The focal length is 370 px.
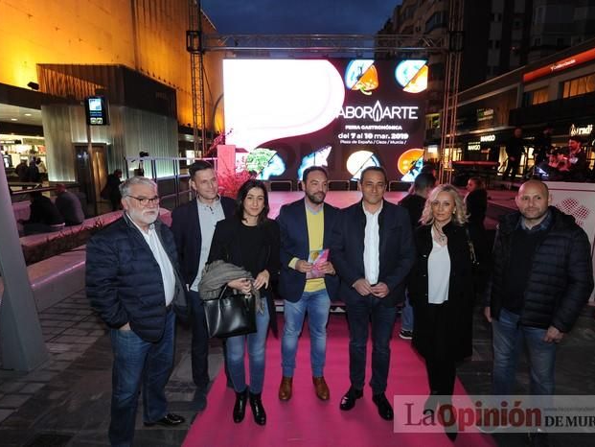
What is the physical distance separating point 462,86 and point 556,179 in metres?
38.2

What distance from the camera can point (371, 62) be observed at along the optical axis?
11.7m

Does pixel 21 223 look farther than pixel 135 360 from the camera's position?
Yes

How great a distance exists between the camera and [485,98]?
3455 cm

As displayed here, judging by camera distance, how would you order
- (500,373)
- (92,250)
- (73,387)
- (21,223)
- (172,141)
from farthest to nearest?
(172,141)
(21,223)
(73,387)
(500,373)
(92,250)

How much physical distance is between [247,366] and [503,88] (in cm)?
3473

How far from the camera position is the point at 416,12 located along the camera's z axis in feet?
176

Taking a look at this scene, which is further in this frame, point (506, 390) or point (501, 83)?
point (501, 83)

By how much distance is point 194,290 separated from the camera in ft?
9.70

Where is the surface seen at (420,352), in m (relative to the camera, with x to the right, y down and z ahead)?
(0.95, 0.99, 2.85)

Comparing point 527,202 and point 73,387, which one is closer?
point 527,202

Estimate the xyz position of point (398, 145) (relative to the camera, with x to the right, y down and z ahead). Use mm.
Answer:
(3301, -2558, 12125)

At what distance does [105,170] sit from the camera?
1803cm

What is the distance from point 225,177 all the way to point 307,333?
17.9ft

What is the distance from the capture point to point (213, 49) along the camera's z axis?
37.6 feet

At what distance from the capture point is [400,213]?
283cm

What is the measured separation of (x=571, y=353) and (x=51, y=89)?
20.8 meters

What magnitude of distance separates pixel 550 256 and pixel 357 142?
33.6 feet

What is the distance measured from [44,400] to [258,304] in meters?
2.08

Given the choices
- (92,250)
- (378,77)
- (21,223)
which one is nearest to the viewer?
(92,250)

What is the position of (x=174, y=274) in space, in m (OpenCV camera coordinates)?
(-0.85, 0.36, 2.63)

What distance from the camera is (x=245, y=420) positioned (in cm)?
291

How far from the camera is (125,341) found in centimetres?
240
